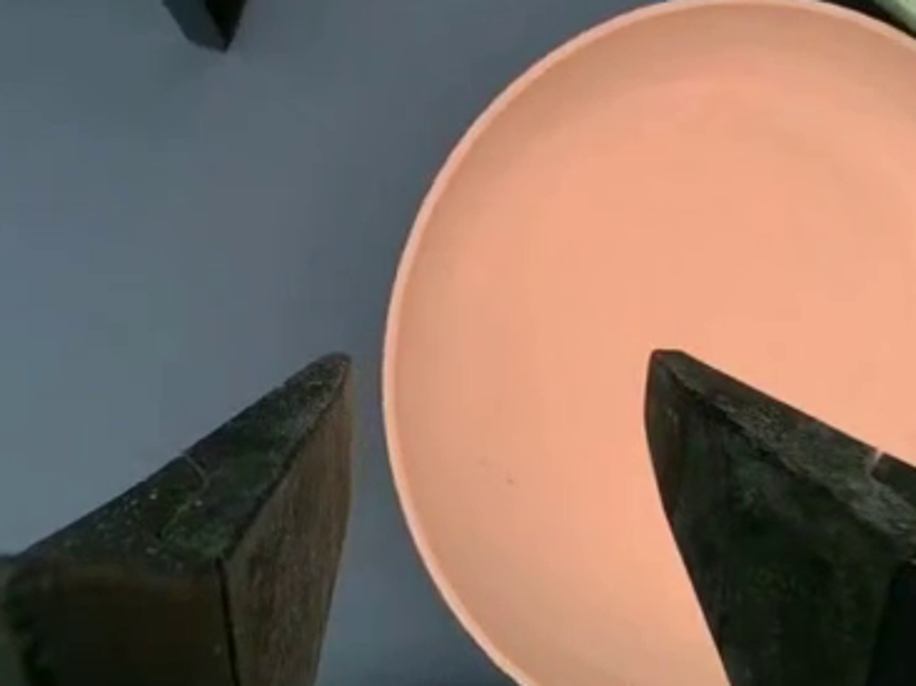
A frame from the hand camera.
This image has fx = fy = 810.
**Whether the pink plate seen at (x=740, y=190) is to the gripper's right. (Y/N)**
Y

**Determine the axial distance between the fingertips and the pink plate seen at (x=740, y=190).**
Something like 0.116 m.

